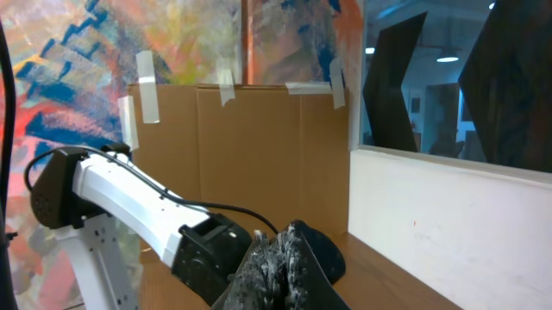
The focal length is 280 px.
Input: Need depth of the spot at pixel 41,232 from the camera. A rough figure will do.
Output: Its depth is about 32 in.
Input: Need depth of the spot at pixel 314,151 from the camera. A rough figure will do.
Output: Its depth is about 43 in.
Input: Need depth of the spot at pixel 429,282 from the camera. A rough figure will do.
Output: Its depth is about 32 in.
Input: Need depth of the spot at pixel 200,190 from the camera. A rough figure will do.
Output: Its depth is about 38 in.
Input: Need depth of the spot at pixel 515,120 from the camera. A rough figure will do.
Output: Its depth is about 25 in.
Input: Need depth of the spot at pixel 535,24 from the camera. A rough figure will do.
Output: Its depth is about 23 in.
